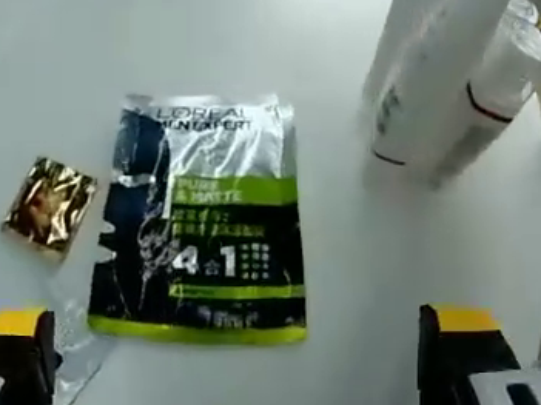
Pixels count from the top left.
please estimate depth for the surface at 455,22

Relative to the camera, the surface at 455,22 sits at a depth of 8.4 centimetres.

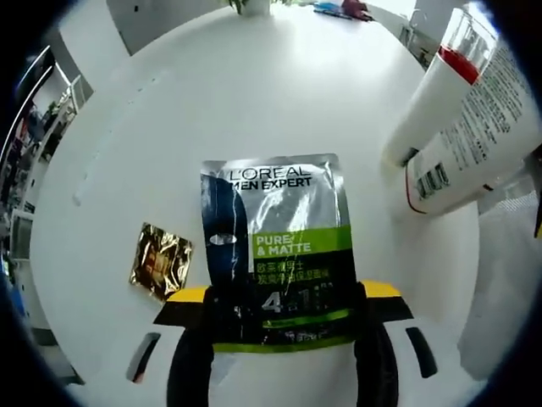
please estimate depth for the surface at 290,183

Relative to the camera, the surface at 290,183 sits at a depth of 14.5 centimetres.

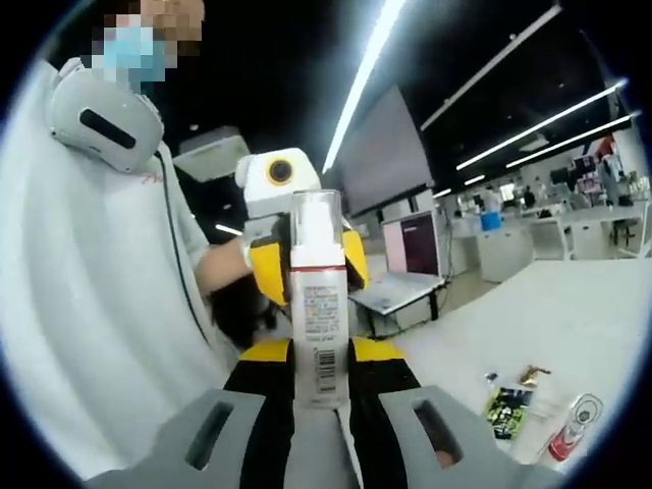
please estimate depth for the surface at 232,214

Relative to the camera, the surface at 232,214 sits at a depth of 448.3 centimetres.

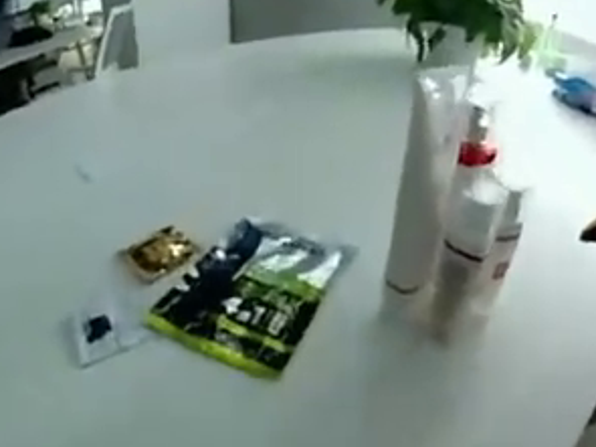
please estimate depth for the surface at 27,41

Relative to the camera, the surface at 27,41 sits at a depth of 239.2 centimetres.

